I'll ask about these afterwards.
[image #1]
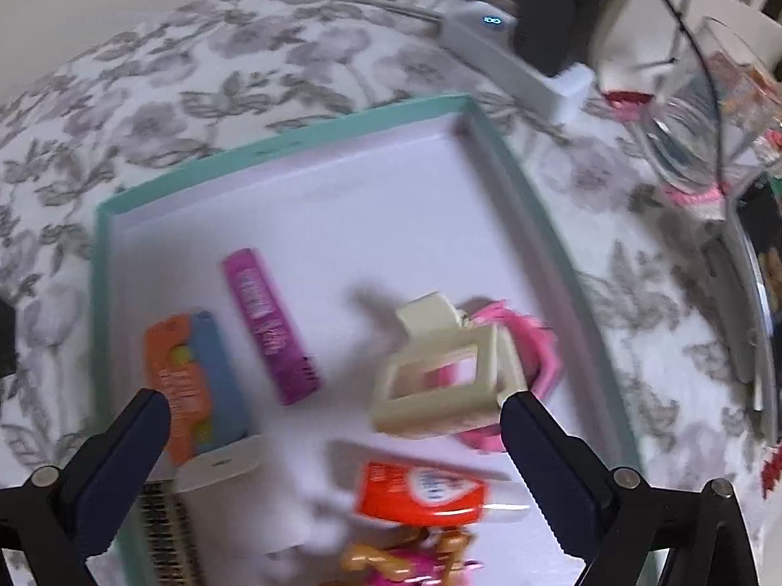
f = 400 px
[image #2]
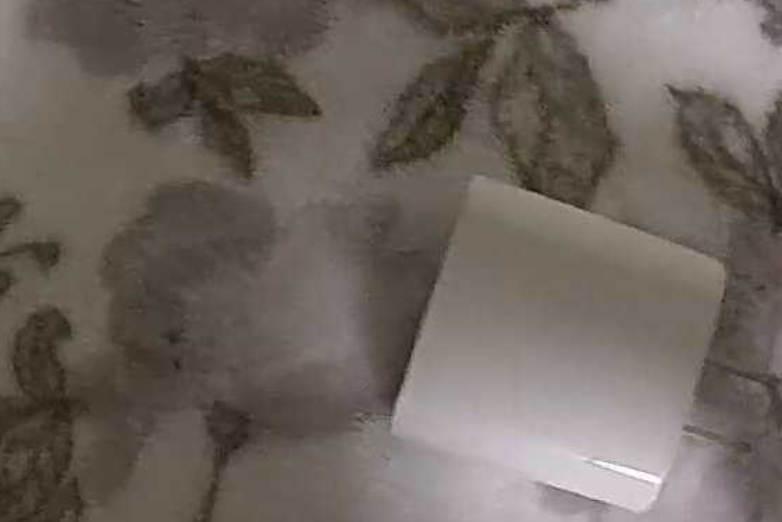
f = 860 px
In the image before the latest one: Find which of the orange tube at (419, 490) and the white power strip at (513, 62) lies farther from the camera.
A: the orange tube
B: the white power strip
B
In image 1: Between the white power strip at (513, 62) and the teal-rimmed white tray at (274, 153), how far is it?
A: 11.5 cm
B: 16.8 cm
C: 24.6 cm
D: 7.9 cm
B
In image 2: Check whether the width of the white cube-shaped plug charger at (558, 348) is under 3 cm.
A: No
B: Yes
A
